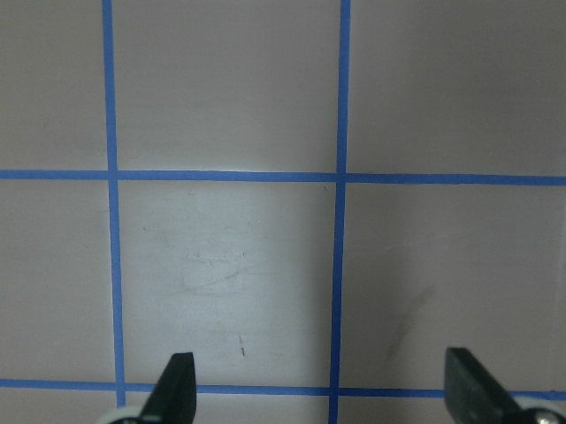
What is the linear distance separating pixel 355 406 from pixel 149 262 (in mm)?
281

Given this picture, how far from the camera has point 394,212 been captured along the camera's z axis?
1.419ft

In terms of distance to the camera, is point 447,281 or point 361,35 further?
point 447,281

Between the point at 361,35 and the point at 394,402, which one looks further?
the point at 394,402

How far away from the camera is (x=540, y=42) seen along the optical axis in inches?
16.09

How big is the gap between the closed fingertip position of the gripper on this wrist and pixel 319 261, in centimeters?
28.1

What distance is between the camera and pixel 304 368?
1.497 ft

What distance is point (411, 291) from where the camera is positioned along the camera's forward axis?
0.44m

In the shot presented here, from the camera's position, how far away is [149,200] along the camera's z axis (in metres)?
0.43

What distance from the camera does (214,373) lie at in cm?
45.8

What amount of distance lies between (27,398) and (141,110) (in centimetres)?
35.3

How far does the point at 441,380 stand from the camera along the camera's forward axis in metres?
0.46

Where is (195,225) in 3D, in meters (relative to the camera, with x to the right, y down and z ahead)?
(-0.096, 0.013, 0.437)

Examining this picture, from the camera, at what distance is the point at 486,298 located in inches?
17.45

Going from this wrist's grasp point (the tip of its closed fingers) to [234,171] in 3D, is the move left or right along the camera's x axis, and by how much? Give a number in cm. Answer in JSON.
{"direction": "left", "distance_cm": 6.5}

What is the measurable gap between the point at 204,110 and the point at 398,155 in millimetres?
205

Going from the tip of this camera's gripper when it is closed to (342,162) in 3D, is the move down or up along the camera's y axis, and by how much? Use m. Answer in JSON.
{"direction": "up", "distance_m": 0.110}

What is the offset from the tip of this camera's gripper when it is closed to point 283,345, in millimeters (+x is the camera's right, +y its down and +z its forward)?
(-15, 89, 293)

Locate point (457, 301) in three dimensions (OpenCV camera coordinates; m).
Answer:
(0.187, 0.096, 0.444)

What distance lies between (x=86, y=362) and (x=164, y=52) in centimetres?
34.9

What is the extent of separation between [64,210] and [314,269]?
0.28 metres

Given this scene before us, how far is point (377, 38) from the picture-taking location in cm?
41.0

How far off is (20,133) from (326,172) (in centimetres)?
32.3

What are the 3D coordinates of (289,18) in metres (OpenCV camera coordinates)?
(0.004, -0.195, 0.409)

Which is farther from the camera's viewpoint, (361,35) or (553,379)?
(553,379)
